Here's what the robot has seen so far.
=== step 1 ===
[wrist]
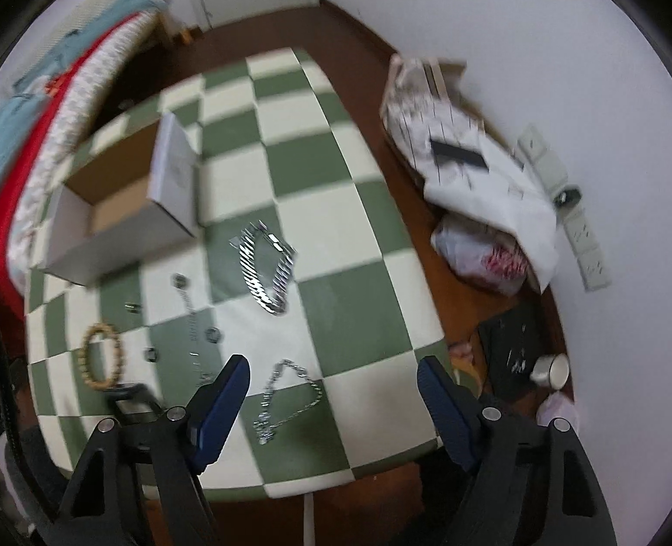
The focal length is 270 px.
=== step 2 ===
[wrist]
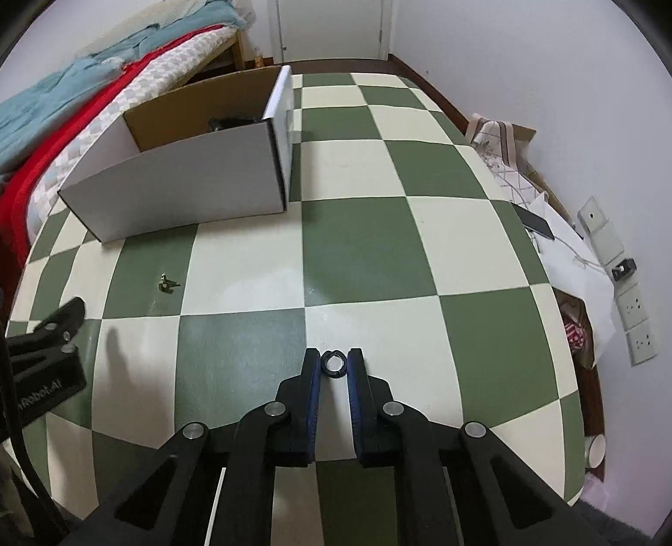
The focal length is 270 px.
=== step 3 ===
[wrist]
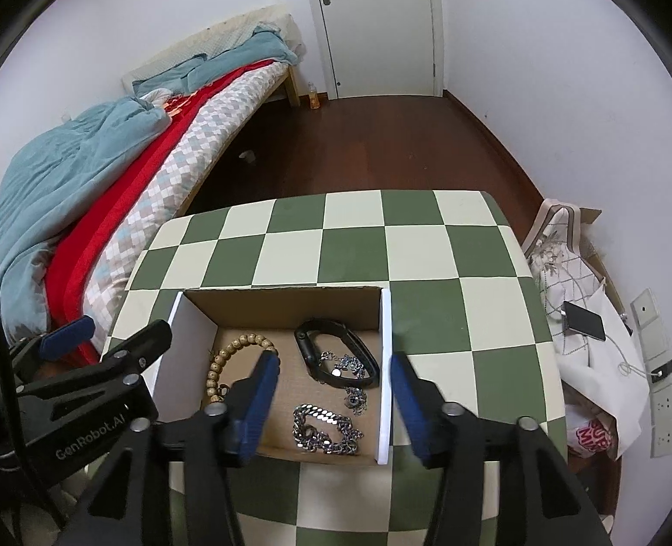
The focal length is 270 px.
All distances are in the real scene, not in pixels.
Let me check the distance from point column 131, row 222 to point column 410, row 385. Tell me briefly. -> 571 mm
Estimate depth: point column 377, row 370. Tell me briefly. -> Roughly 207 mm.
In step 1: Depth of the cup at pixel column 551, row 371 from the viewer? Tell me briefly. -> 490 mm.
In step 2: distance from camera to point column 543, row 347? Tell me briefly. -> About 129 mm.
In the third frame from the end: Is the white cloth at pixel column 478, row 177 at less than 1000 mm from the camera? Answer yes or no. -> yes
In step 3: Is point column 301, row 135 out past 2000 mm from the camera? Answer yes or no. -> no
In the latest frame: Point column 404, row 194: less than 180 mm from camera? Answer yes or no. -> no
